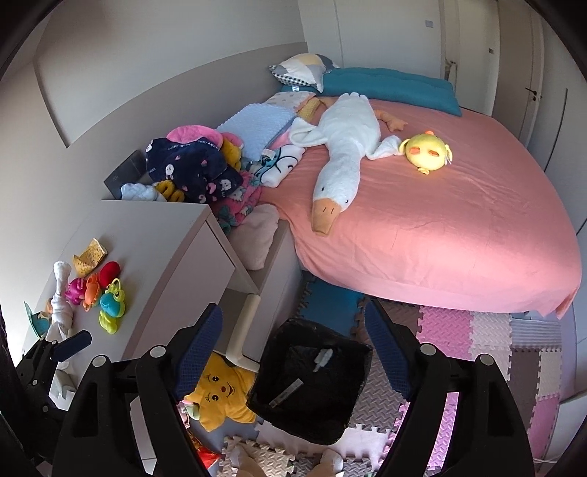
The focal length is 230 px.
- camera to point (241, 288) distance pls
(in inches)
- Approximately 23 in
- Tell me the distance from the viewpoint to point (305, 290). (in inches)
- Approximately 41 in
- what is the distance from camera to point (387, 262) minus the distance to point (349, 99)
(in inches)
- Approximately -6 in
